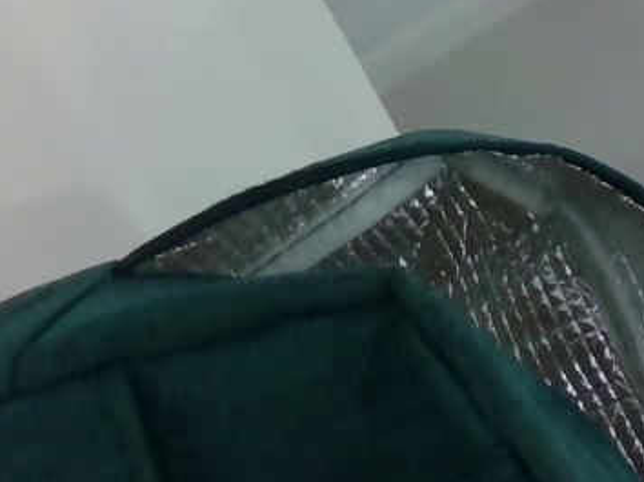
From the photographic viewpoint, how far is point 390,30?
1.230m

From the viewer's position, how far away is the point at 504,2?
4.451 feet

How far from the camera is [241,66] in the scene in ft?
2.087

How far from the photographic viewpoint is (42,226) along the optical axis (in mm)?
418

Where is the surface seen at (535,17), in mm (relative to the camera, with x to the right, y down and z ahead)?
(273, -287, 1405)

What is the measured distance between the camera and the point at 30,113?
44.4 centimetres

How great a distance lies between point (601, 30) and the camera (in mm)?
1386

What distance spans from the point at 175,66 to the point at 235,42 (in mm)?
88

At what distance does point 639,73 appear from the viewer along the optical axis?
138.8 centimetres

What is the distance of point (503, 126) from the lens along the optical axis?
1.456 metres

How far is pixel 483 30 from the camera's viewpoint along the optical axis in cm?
142.9

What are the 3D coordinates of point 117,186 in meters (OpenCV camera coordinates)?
(-0.087, -0.023, 0.472)

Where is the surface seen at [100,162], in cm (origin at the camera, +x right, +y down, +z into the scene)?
(-9.3, -3.3, 47.1)

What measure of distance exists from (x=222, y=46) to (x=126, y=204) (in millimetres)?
183

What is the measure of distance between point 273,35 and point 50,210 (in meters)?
0.311
